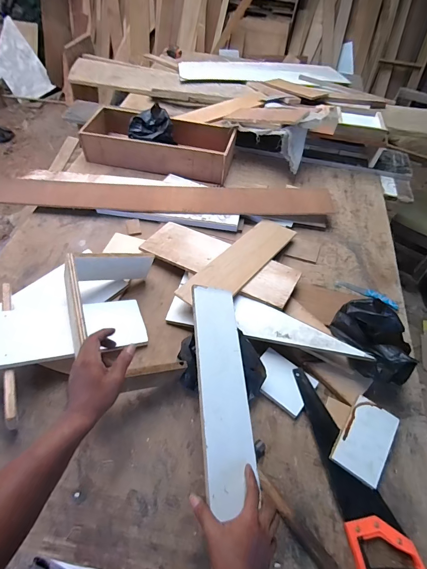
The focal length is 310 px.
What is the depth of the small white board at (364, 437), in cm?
66.4
